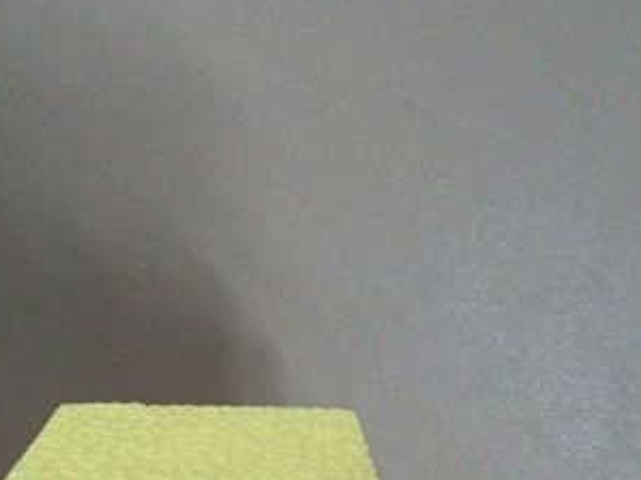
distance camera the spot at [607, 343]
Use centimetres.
~22.4 cm.

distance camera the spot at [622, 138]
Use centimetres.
~22.3 cm.

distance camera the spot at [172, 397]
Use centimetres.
~22.0 cm.

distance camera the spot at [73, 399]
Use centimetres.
~21.9 cm.

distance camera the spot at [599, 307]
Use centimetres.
~22.4 cm.

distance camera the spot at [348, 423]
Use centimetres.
~15.6 cm.

